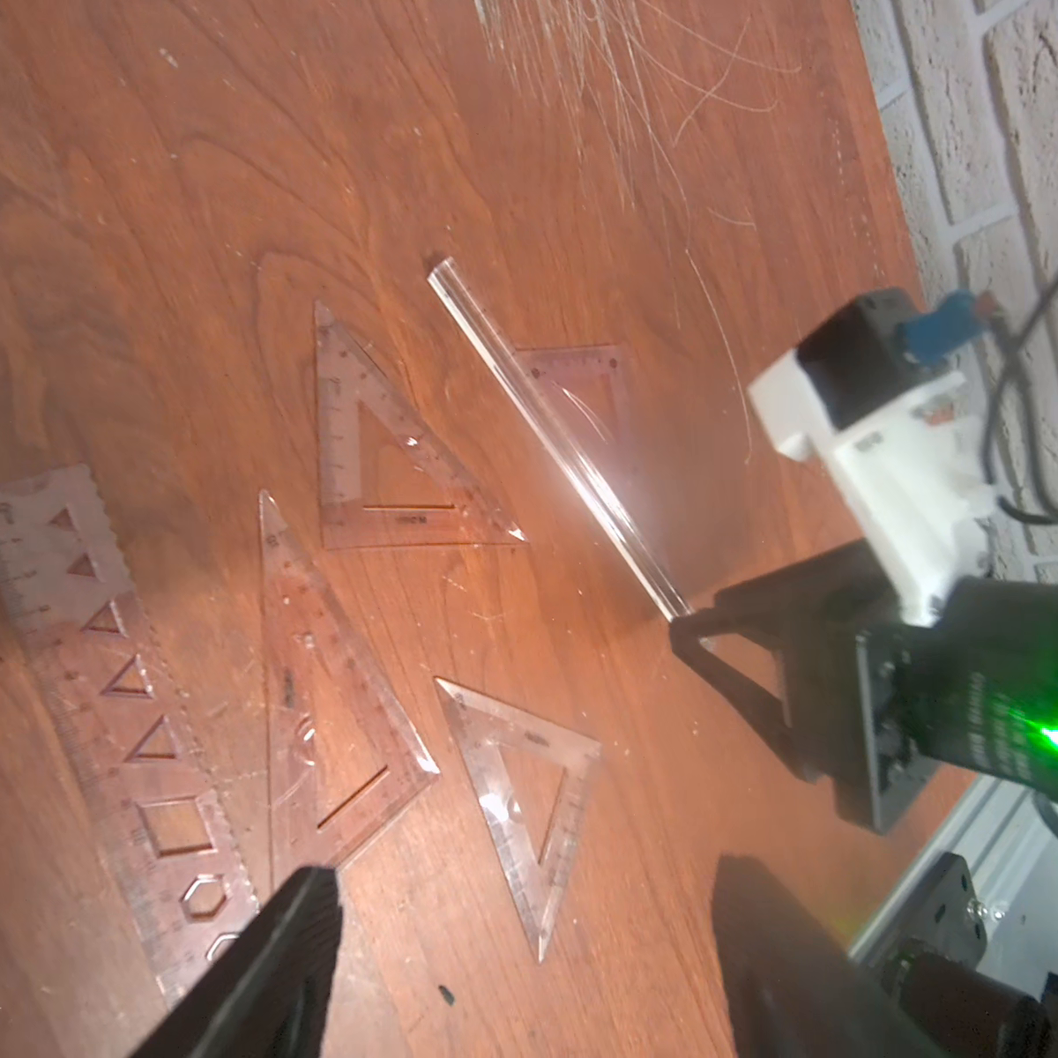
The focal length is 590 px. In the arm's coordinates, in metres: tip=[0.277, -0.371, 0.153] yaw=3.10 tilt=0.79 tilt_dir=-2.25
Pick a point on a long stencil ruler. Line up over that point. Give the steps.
Long stencil ruler: at (103, 697)
Where the gripper would land: (336, 737)
Error right in the picture ~ -0.069 m
Error up in the picture ~ 0.017 m
Picture right, in the arm's axes = (cos(yaw), sin(yaw)) = (cos(3.10), sin(3.10)) = (-0.999, 0.042)
Picture up, in the arm's axes = (-sin(yaw), cos(yaw)) = (-0.042, -0.999)
Move = error right * picture right + error up * picture up = -0.069 * (-0.999, 0.042) + 0.017 * (-0.042, -0.999) = (0.068, -0.020) m
Goal = tip + move = (0.277, -0.371) + (0.068, -0.020) = (0.345, -0.391) m
Distance to move = sqrt(0.068**2 + (-0.020)**2) = 0.071 m
Already lined up (within 0.02 m)? 0.071 >= 0.02, so no
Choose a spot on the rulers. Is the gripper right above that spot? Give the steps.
Rulers: at (331, 697)
Where the gripper would land: (336, 737)
Error right in the picture ~ -0.003 m
Error up in the picture ~ 0.013 m
Picture right, in the arm's axes = (cos(yaw), sin(yaw)) = (cos(3.10), sin(3.10)) = (-0.999, 0.042)
Picture up, in the arm's axes = (-sin(yaw), cos(yaw)) = (-0.042, -0.999)
Move = error right * picture right + error up * picture up = -0.003 * (-0.999, 0.042) + 0.013 * (-0.042, -0.999) = (0.002, -0.013) m
Goal = tip + move = (0.277, -0.371) + (0.002, -0.013) = (0.279, -0.384) m
Distance to move = sqrt(0.002**2 + (-0.013)**2) = 0.013 m
Lined up (within 0.02 m)? 0.013 < 0.02, so yes
